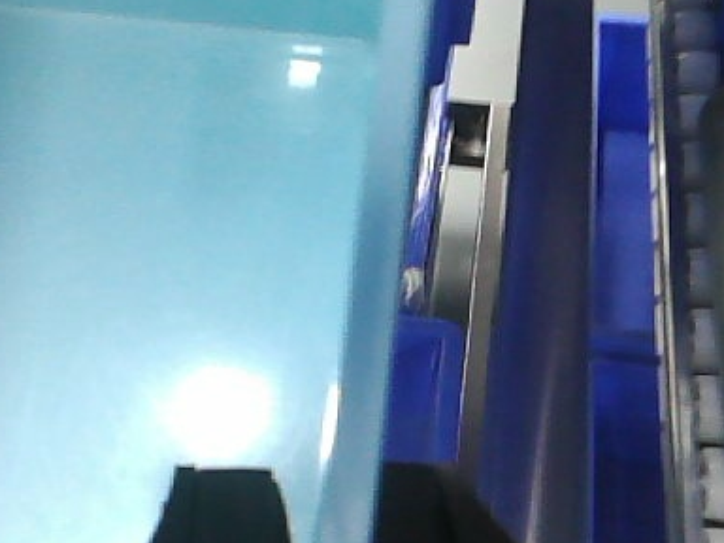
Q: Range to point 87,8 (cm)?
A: 22.6
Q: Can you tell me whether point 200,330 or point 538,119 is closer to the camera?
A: point 200,330
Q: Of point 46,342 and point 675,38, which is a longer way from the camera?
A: point 675,38
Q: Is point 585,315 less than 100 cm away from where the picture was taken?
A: yes
